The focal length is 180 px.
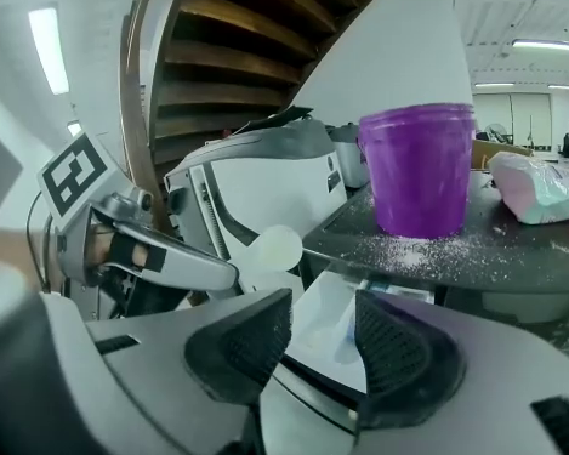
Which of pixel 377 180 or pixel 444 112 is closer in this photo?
pixel 444 112

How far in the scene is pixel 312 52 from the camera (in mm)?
1155

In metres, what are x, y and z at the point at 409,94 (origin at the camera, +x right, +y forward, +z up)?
(0.943, 0.980, 1.036)

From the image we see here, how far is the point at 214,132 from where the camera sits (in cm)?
155.6

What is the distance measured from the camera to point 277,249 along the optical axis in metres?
0.191

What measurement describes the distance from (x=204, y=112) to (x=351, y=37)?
1385 mm

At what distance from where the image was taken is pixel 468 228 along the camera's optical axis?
0.178 meters

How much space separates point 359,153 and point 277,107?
3.562ft

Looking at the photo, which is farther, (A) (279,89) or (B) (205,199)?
(A) (279,89)

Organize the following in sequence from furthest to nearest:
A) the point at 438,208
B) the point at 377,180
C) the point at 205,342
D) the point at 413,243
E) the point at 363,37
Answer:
1. the point at 363,37
2. the point at 377,180
3. the point at 413,243
4. the point at 438,208
5. the point at 205,342

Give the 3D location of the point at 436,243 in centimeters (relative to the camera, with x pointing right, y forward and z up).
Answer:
(18.6, 18.2, -2.6)

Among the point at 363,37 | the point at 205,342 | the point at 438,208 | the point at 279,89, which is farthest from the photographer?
the point at 279,89

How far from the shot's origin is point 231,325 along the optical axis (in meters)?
0.063

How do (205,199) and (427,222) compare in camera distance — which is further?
(205,199)

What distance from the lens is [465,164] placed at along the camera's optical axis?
0.143m

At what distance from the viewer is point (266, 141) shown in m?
0.472

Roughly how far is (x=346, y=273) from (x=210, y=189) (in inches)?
19.12

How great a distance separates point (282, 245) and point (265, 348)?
11.6 cm

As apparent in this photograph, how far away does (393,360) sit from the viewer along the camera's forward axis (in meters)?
0.069

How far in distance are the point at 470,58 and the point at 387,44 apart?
3159mm

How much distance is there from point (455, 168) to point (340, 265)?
0.186 metres

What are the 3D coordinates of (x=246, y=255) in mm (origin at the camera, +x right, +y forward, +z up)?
(-37, 185, -28)

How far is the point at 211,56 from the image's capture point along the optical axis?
835mm
